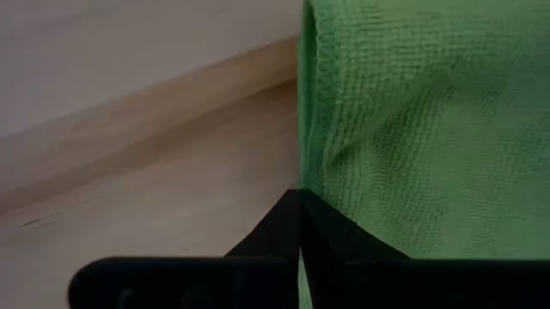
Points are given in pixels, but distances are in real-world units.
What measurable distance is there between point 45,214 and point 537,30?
0.18m

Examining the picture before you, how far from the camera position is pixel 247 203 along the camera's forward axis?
0.350 feet

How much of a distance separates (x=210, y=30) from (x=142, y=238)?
0.274ft

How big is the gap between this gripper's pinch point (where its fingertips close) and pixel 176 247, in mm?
54

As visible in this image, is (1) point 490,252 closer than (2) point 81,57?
No

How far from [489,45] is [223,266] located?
101 millimetres

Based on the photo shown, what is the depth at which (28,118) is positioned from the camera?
97 mm

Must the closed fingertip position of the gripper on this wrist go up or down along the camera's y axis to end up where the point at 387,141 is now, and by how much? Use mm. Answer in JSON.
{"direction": "up", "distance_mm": 25}

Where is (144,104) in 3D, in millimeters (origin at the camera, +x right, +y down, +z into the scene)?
(-45, -18, 95)

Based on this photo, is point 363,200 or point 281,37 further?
point 363,200

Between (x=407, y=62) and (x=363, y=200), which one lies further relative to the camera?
(x=363, y=200)

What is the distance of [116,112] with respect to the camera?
96 millimetres

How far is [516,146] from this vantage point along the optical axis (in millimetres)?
103

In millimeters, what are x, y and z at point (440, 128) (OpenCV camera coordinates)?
(59, -10, 100)

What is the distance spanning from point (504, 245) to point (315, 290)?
9.3cm

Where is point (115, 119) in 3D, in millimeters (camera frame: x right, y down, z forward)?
(-56, -13, 97)

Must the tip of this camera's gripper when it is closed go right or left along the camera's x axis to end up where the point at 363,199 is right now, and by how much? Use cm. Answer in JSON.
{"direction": "right", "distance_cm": 2.4}

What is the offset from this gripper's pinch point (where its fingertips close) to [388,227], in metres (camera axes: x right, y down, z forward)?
(0.036, 0.010, 0.005)

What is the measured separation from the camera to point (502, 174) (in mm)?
107

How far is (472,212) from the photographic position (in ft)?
0.37

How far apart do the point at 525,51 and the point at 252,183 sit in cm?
9.9

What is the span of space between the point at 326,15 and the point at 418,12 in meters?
0.03

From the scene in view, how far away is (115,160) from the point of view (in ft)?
0.33

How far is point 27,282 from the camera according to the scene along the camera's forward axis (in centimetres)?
11.8

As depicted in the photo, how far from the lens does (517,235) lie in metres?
0.12
